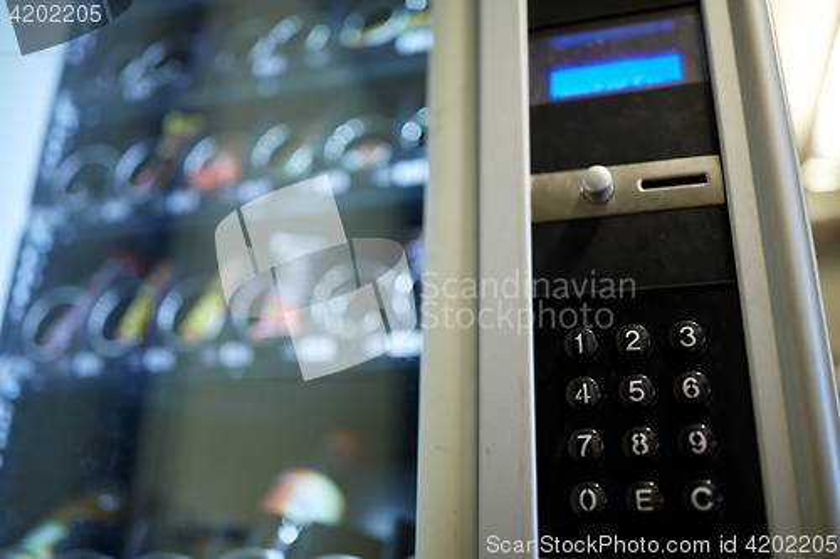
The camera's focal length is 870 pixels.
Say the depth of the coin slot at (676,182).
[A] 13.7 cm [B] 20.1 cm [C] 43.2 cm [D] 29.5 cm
C
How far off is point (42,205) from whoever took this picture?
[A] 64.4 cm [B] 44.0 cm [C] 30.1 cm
A
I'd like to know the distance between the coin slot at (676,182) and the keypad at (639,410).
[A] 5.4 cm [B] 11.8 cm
B
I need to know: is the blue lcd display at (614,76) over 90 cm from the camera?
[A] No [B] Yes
A
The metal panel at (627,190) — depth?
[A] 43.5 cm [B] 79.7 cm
A
